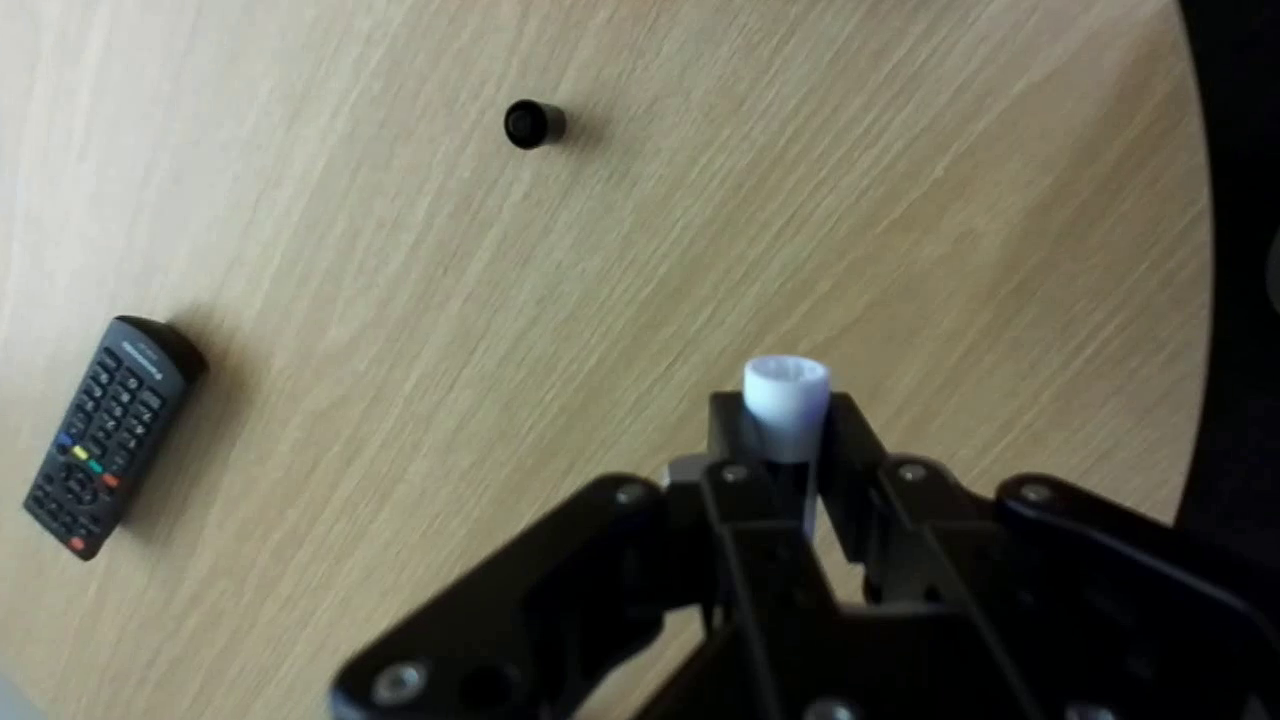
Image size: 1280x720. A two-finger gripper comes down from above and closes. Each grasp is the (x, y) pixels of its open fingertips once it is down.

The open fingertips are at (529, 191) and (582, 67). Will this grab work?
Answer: Yes

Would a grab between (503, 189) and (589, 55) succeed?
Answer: Yes

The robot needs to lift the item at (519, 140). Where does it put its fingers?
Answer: [[540, 71], [545, 176]]

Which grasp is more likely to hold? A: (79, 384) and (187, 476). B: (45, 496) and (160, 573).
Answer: A

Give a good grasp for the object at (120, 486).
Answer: [[67, 398], [197, 472]]

